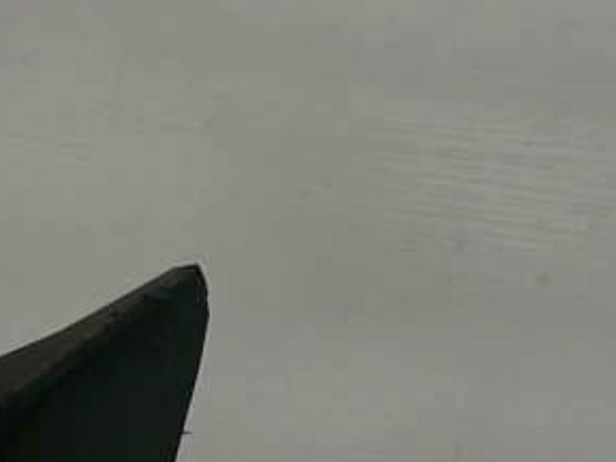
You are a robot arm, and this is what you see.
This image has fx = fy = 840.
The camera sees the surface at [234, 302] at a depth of 37.6 cm.
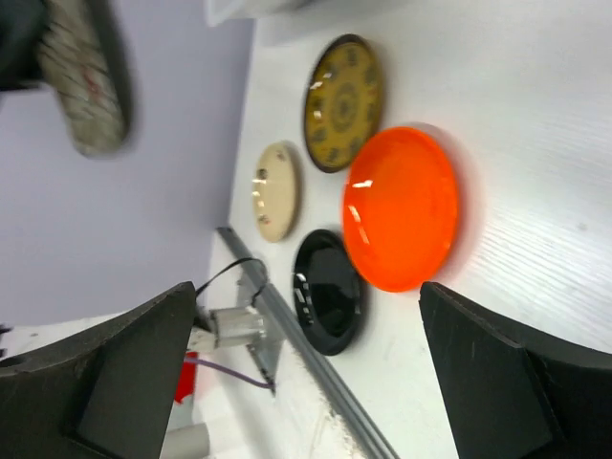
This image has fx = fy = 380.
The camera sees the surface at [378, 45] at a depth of 38.2 cm.
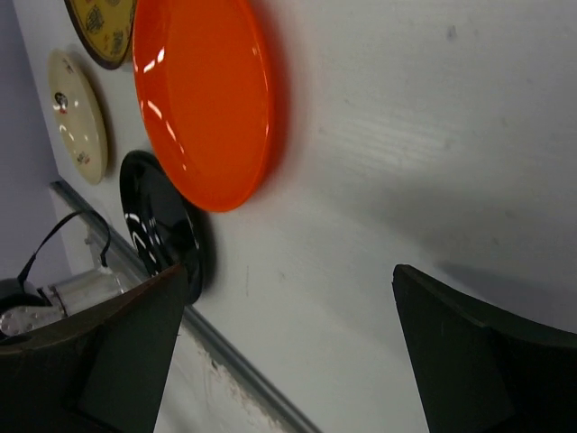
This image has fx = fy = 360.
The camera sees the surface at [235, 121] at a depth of 21.4 cm.
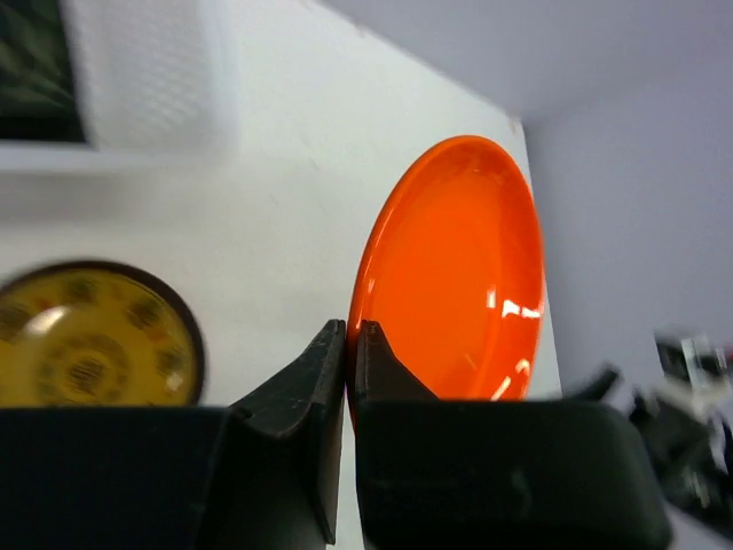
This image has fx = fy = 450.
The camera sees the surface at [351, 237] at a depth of 48.7 cm.
